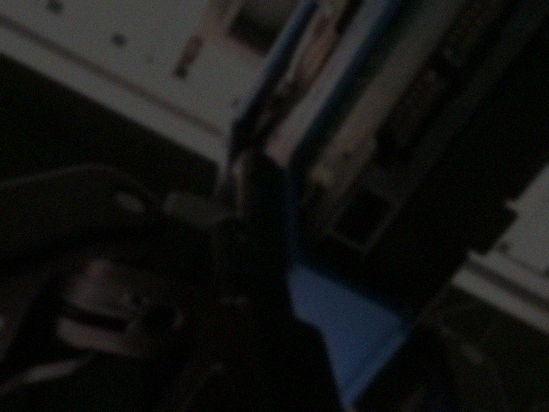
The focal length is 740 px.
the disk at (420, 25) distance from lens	12.9 centimetres
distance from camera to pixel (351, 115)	14.2 centimetres
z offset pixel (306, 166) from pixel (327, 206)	2.1 centimetres
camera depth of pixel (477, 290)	50.7 centimetres
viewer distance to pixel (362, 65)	14.8 centimetres
